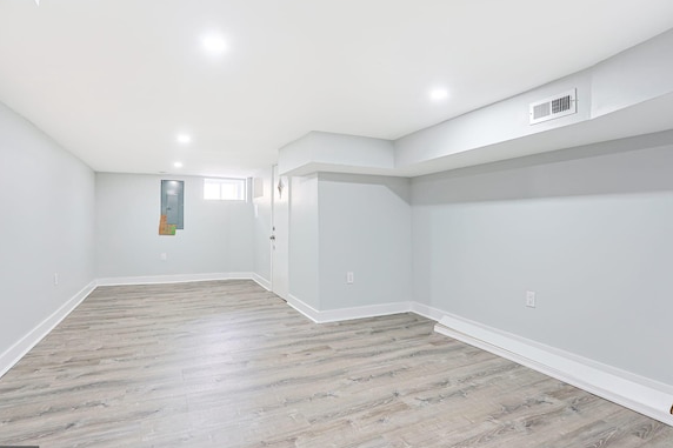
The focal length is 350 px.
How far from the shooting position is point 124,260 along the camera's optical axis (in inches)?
258

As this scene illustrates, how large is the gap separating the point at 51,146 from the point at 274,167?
2901 mm

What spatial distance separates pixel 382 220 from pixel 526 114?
7.44 feet

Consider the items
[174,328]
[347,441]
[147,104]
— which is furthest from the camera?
[174,328]

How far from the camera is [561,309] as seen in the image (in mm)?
2934

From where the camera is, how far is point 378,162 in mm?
3962

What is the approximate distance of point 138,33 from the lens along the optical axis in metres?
1.78

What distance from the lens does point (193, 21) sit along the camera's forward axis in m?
1.68

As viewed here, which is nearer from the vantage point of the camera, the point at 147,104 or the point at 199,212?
the point at 147,104

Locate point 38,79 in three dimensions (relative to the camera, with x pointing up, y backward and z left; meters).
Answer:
(0.97, -2.30, 2.00)

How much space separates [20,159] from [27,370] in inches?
70.0

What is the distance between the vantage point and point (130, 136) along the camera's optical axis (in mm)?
3889

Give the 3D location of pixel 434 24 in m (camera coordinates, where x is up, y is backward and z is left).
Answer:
(1.00, -1.72, -0.49)

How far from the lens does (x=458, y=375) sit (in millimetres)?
2734

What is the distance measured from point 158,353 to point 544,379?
10.7 ft

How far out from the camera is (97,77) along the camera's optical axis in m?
2.29

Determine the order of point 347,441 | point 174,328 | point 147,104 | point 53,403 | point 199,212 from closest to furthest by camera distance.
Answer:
point 347,441, point 53,403, point 147,104, point 174,328, point 199,212

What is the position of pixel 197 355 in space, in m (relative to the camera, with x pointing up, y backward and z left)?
(-1.18, -3.11, 1.25)

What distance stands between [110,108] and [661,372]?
4.59 metres

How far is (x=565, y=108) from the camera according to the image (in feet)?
7.44

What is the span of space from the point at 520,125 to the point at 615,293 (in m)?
1.44

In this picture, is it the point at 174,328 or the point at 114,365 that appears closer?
the point at 114,365

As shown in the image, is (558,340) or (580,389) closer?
(580,389)
